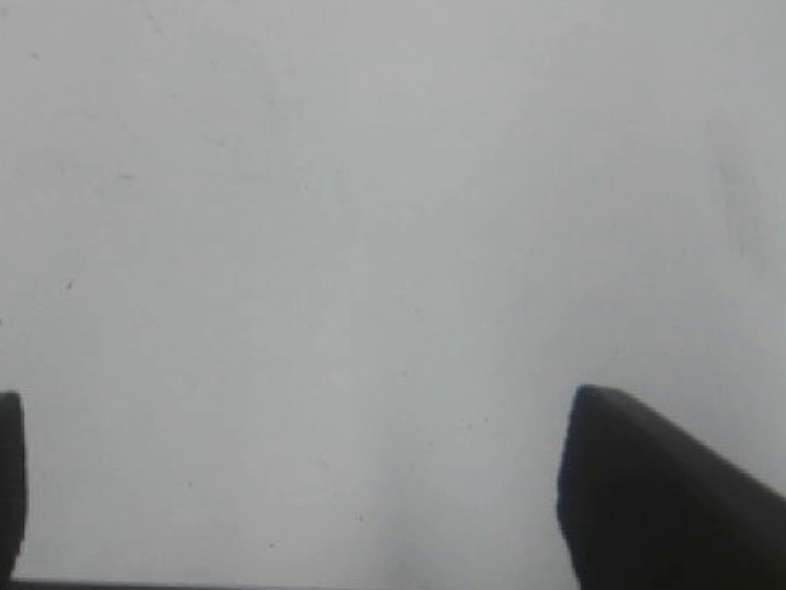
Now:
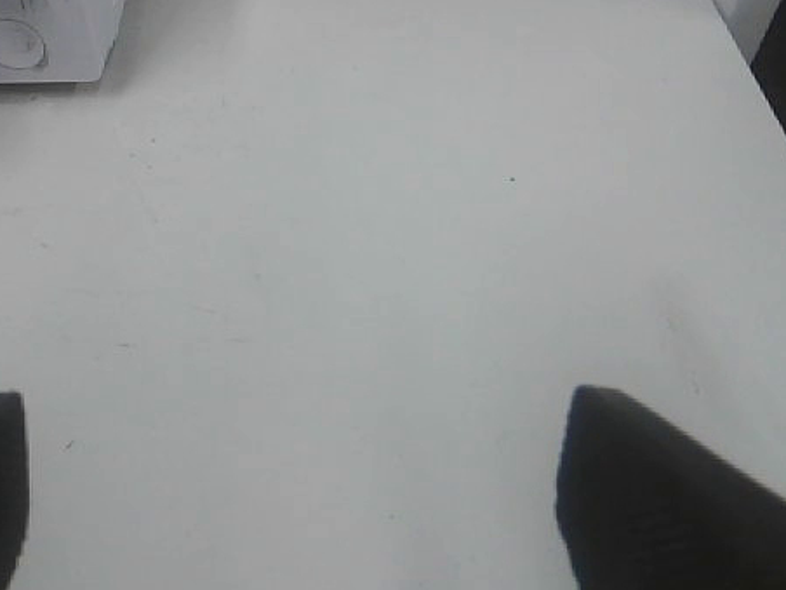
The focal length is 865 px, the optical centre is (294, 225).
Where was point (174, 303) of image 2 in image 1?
[180, 130]
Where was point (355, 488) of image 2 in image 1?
[369, 342]
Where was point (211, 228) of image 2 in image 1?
[221, 43]
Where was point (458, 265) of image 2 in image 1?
[495, 98]
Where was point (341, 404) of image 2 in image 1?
[358, 252]
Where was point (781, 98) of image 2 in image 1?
out of view
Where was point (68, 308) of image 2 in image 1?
[64, 130]
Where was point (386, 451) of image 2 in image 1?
[404, 305]
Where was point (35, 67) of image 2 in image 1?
out of view
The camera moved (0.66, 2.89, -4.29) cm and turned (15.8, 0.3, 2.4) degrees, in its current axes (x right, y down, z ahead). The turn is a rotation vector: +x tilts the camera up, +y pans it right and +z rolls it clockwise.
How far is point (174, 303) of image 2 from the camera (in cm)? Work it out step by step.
Match in image 1: (180, 130)
Lens distortion: small
Without the rotation = (180, 130) rotated by (-15.8, -0.3, -2.4) degrees = (175, 375)
Disparity in y = 375 - 303 = 72 px
Pixels from centre = 375 - 225 = 150 px
Depth = (focal length * move down - pixels from centre * move ahead) / disparity = (865 * 2.89 - 150 * (-4.29)) / 72 = (2499.85 - (-643.5)) / 72 = 3143.35 / 72 = 43.7 cm
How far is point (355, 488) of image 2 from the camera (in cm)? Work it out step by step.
Match in image 1: (369, 342)
Lens distortion: small
Without the rotation = (369, 342) rotated by (-15.8, -0.3, -2.4) degrees = (381, 597)
Disparity in y = 597 - 488 = 109 px
Pixels from centre = 597 - 225 = 372 px
Depth = (focal length * move down - pixels from centre * move ahead) / disparity = (865 * 2.89 - 372 * (-4.29)) / 109 = (2499.85 - (-1595.88)) / 109 = 4095.73 / 109 = 37.6 cm
